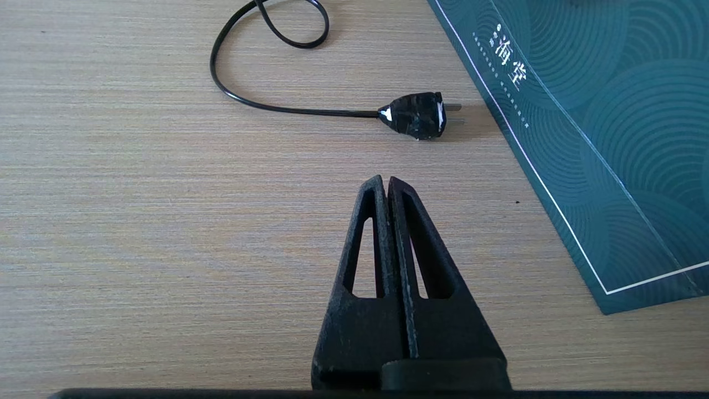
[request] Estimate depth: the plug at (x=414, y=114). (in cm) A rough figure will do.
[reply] 23 centimetres
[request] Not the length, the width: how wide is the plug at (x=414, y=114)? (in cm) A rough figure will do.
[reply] 4 centimetres
